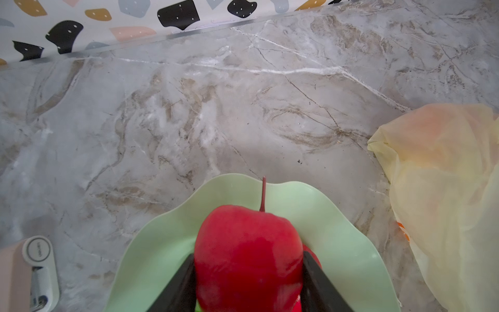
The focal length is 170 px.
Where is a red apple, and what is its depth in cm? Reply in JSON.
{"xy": [248, 247], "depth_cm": 7.2}
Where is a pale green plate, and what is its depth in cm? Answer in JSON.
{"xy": [162, 245], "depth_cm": 13.6}
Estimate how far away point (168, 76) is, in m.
0.234
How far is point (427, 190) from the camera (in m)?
0.174
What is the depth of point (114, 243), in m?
0.181
